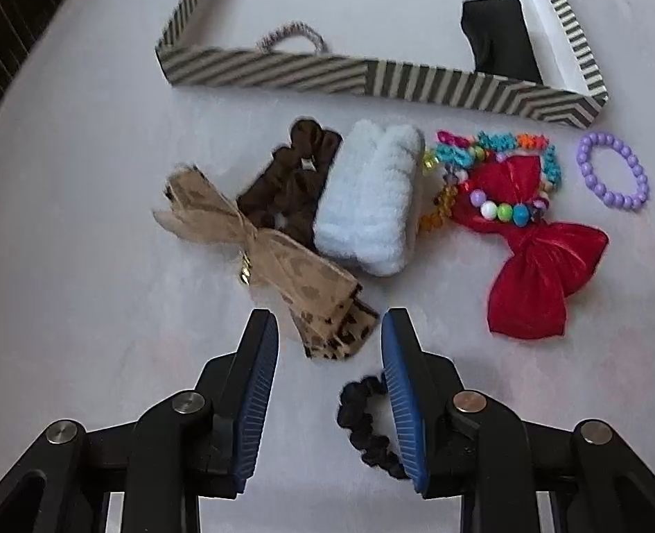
> Say the depth of the point at 631,325.
22.4 cm.
> How far into the scene is the point at 450,515, counting from the camera?
18.8 cm.
> Camera distance of the point at 25,110?
26.8 cm.
> Please tell me the depth of the point at 507,341 as seen from the camera.
22.2 cm.
> At what distance from the camera does the point at 353,504 appear?
19.1 cm.
> Length of the straight line joining the point at 631,325 and the point at 450,515?
16.3 cm.
> Which one is deeper in the image, the point at 228,237 or the point at 132,130?
The point at 132,130.
> How far do you reckon the point at 25,110 is from the point at 132,130?
11.7 cm.
